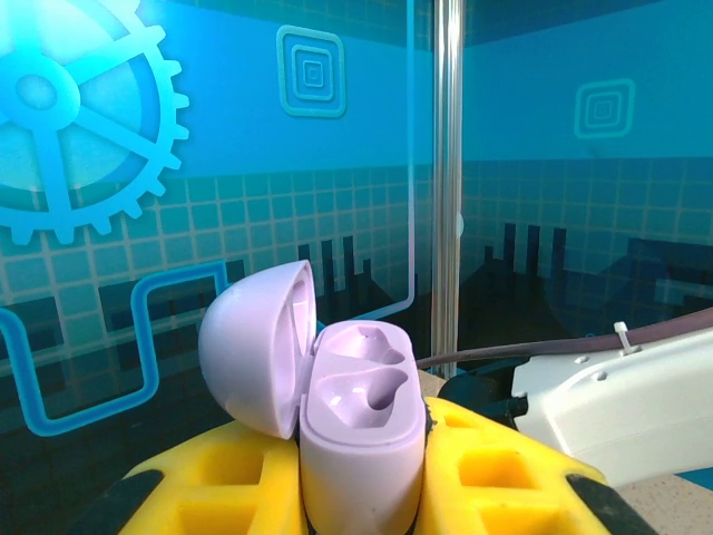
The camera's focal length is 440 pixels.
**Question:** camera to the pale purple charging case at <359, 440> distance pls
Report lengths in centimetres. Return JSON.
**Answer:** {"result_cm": 6.0}

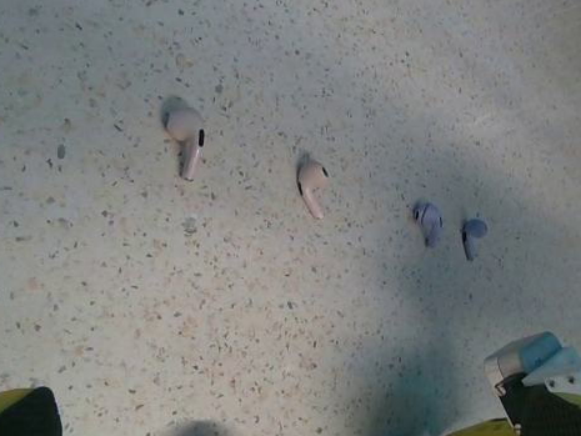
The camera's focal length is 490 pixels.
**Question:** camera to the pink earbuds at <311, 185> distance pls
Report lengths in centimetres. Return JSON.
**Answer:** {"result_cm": 27.1}

